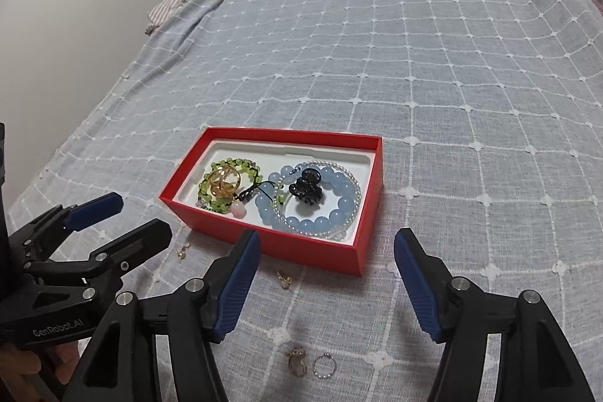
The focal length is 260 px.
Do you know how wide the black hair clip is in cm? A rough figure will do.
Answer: 2
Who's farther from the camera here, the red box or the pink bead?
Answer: pink bead
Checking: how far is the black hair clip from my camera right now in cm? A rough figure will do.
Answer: 19
